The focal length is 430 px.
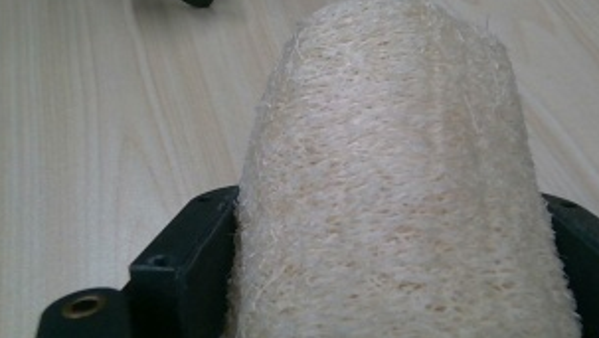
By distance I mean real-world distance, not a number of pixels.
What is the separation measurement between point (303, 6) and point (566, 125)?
130 mm

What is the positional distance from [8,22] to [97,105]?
0.275 feet

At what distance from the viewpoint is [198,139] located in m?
0.177

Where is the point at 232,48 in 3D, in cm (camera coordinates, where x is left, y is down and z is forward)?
(3.0, -5.5, 20.2)

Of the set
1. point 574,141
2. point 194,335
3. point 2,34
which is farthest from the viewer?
point 2,34

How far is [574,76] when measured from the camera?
17.0cm

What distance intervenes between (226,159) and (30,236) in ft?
0.245

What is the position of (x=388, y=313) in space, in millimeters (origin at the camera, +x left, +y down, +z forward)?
(-10, 17, 49)

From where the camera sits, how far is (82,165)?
0.177m

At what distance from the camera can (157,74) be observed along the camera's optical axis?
0.199 metres

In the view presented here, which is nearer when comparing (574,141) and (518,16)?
(574,141)

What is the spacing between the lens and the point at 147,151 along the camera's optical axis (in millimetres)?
177

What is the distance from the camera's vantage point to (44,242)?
16.1 centimetres

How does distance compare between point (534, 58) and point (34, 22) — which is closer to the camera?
point (534, 58)

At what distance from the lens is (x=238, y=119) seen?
0.180m

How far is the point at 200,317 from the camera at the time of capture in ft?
0.232

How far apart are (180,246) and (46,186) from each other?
12.8 centimetres
